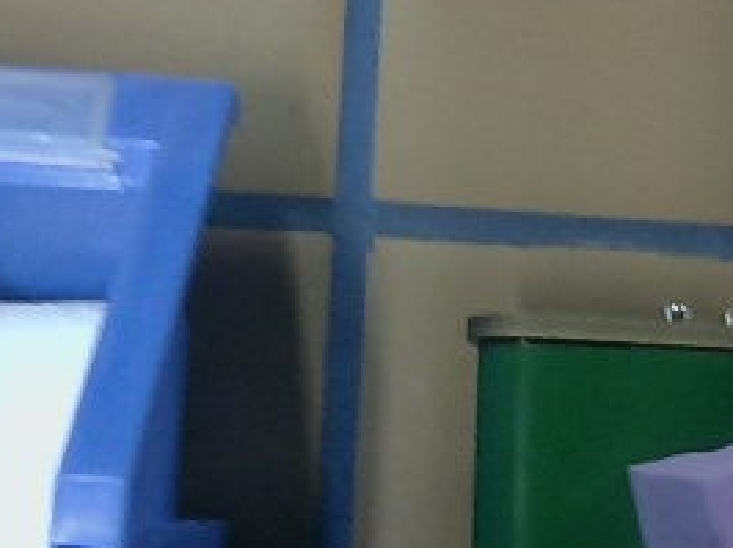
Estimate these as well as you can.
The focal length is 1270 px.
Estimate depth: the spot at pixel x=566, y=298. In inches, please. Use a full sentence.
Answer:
The photo places the spot at pixel x=566, y=298 at a depth of 13.4 inches.
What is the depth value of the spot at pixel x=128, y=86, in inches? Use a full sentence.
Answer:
Relative to the camera, the spot at pixel x=128, y=86 sits at a depth of 11.8 inches.
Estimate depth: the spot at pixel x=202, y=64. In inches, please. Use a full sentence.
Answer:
The spot at pixel x=202, y=64 sits 13.8 inches from the camera.
